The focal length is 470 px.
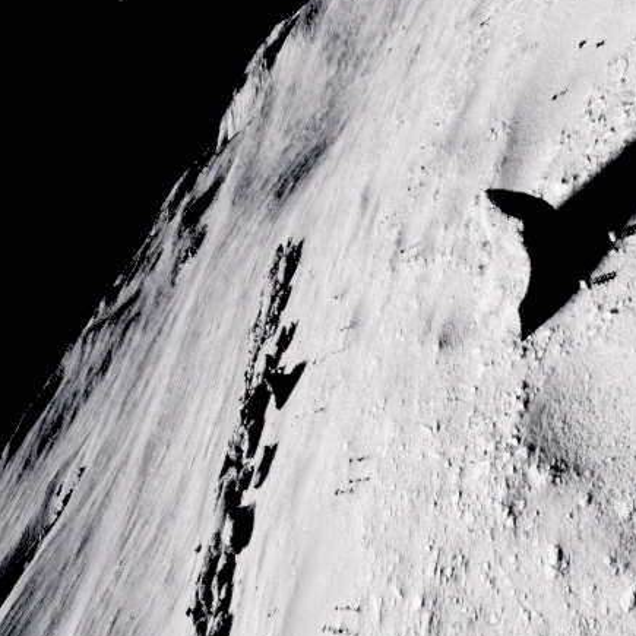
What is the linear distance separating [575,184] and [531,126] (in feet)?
3.32

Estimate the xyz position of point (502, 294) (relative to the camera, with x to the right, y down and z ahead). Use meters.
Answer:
(0.96, -0.11, 2.45)

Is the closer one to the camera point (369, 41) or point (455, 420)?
point (455, 420)

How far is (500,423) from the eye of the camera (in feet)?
7.36

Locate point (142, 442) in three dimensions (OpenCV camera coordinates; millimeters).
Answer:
(-18553, 13370, 48552)

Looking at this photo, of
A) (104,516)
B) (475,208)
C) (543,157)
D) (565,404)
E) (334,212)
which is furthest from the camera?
(104,516)

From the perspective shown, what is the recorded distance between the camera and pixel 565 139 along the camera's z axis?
9.28 feet

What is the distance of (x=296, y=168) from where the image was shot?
54279 mm

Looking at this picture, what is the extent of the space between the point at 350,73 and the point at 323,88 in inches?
552

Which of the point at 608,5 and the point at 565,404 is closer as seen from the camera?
the point at 565,404

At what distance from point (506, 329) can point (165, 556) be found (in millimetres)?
25215

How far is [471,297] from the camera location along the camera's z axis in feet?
10.2

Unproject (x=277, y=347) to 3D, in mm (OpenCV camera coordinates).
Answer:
(-965, 757, 11115)

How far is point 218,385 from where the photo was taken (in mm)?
30023

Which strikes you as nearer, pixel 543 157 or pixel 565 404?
pixel 565 404

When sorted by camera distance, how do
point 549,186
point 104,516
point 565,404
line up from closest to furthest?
point 565,404
point 549,186
point 104,516

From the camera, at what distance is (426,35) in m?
11.1

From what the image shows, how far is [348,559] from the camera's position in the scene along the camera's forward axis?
3.24 m

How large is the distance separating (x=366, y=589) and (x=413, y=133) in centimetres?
617

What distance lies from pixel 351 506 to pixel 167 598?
2060cm

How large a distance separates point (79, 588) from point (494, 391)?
165 ft

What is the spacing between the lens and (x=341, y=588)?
10.3 ft

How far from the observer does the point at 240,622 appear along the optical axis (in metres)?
5.88
